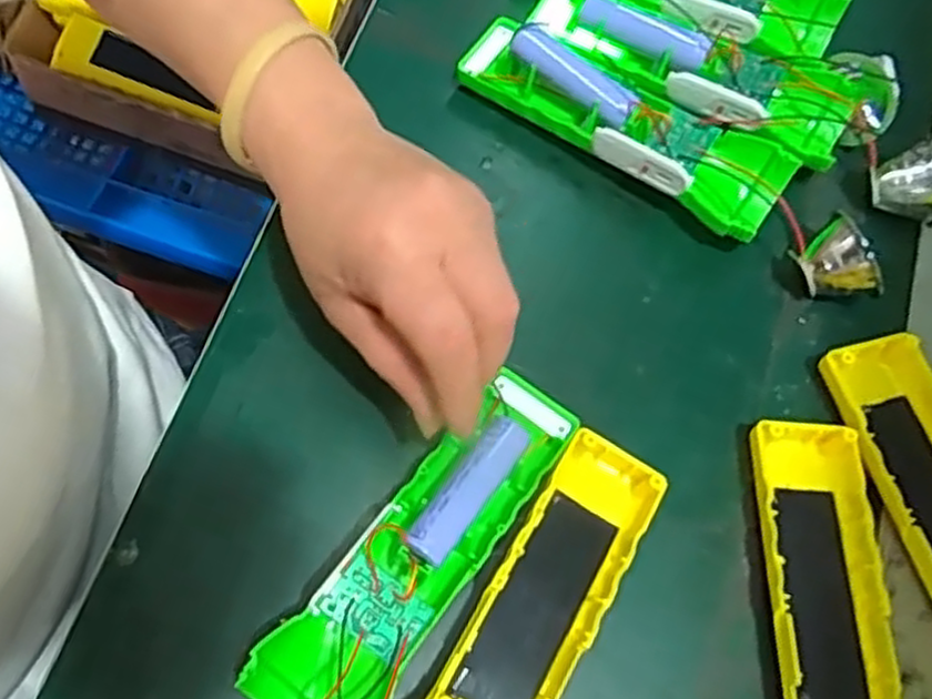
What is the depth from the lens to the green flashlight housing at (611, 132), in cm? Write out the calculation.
Edge pixels: (481, 33), (773, 205)
Physical span parallel to the image plane ≈ 16.3 cm
Apparent span = √((773 − 481)² + (205 − 33)²) = 339 px
Focal length ≈ 800 px
Distance from the camera = focal length × physical span ÷ apparent span = 800 × 16.3 ÷ 339 = 38.5 cm
